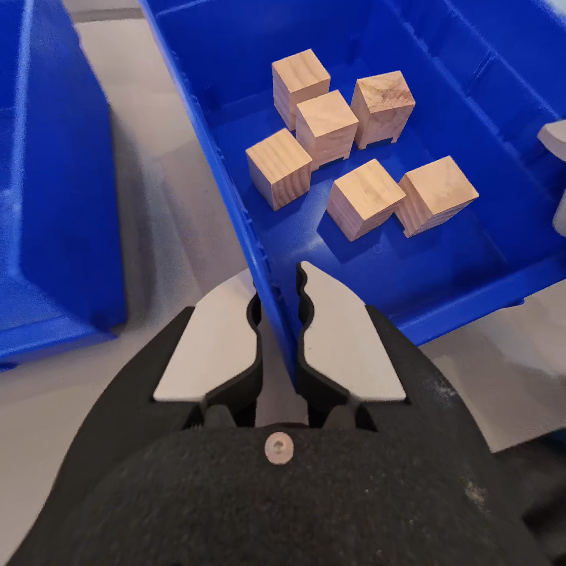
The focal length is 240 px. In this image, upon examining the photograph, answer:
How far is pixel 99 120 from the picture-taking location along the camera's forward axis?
22.3 cm

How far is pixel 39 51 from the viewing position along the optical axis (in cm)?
14.6

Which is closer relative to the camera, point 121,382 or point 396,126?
point 121,382

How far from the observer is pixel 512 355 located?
0.642 ft

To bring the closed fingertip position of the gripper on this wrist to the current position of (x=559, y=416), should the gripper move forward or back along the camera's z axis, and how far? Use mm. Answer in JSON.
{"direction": "forward", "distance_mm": 38}

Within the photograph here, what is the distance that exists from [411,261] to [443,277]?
2.9cm

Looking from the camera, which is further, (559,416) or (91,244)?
(559,416)

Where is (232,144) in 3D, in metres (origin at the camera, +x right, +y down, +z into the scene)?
(-0.050, -0.138, 0.235)

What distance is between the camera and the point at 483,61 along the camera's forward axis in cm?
16.6

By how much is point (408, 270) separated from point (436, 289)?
27mm

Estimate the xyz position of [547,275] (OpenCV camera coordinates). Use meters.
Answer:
(0.161, -0.005, 0.145)

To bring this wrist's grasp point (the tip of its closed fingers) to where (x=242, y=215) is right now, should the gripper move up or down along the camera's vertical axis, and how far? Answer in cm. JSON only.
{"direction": "up", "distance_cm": 2.5}

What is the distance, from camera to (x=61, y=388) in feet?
0.558

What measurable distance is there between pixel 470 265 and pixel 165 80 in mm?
386

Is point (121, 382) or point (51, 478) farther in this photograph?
point (51, 478)

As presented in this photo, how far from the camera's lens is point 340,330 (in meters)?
0.083

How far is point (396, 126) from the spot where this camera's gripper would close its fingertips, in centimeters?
18.0

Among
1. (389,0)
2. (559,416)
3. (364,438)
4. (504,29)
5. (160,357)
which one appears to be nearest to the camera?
(364,438)

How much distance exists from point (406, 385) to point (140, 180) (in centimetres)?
27.6

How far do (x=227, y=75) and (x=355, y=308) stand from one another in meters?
0.261

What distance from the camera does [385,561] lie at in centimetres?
3.6

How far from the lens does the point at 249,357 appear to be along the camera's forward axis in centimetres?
7.3

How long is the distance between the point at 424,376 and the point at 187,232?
0.692 feet

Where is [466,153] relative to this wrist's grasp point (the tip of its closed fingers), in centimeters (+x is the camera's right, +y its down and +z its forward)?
(15.3, -9.8, 5.3)

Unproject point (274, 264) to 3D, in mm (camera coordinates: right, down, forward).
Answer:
(-7, -15, 201)

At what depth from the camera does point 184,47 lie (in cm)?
19.8

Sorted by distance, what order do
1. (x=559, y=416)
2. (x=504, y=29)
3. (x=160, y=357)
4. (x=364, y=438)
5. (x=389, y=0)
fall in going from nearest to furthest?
(x=364, y=438), (x=160, y=357), (x=504, y=29), (x=559, y=416), (x=389, y=0)
